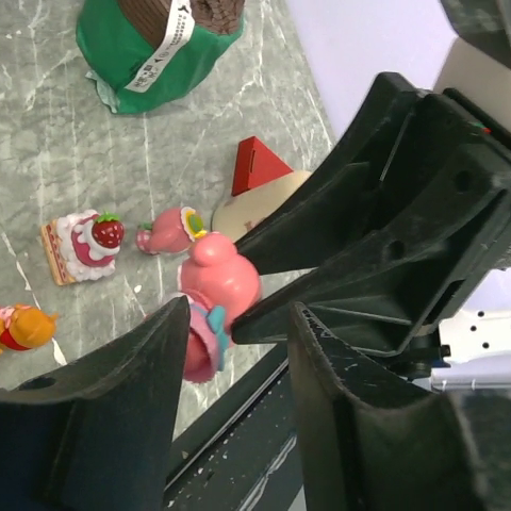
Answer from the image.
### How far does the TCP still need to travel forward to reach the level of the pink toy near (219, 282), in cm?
about 2.1 cm

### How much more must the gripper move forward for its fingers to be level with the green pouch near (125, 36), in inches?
about 10.7 in

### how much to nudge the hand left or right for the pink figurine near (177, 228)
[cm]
5.9 cm left

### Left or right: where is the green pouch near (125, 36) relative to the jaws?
left

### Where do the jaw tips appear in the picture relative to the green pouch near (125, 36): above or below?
below

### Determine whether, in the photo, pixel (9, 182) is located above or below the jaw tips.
above

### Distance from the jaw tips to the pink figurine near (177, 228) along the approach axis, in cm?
about 15.8 cm

